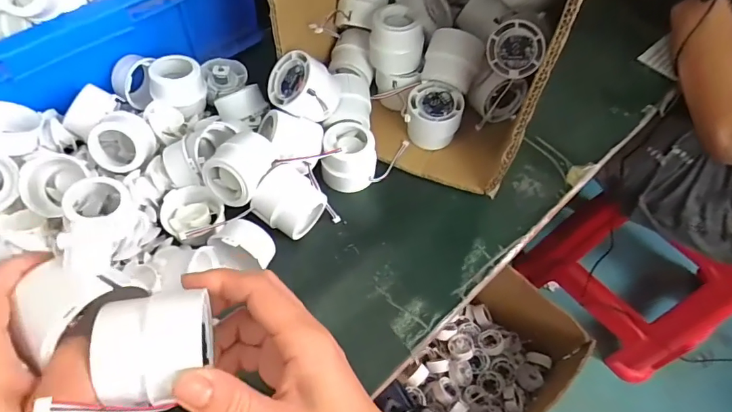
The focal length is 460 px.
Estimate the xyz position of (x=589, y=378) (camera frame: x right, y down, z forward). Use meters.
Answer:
(0.539, 0.416, 1.104)

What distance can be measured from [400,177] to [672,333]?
2.736ft

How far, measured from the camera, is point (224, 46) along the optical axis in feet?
1.75

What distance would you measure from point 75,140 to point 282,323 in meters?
0.33

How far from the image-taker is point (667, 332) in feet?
3.18

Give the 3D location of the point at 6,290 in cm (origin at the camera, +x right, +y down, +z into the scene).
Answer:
(-16.9, 4.0, 21.2)

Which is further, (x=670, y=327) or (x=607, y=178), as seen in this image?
(x=670, y=327)

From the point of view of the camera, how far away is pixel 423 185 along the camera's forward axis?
470 millimetres

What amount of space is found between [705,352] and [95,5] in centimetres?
142.7

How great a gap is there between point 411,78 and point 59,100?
0.34 meters

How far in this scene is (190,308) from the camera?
0.22m

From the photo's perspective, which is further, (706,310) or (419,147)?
(706,310)

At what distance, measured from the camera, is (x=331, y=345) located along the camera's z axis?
23.5cm

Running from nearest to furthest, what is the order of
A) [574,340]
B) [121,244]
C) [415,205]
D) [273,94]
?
1. [121,244]
2. [273,94]
3. [415,205]
4. [574,340]

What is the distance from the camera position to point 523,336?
1.06 m

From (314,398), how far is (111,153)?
0.34 meters

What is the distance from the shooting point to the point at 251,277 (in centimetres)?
24.2

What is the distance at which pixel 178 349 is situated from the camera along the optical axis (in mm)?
209

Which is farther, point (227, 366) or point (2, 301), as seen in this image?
point (227, 366)

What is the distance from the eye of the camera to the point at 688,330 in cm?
93.5

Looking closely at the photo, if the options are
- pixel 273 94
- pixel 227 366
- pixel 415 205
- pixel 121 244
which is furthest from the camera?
pixel 415 205

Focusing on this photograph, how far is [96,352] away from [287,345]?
8.5 centimetres

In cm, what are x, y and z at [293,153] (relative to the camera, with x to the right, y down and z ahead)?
(-6.7, -4.9, 42.0)
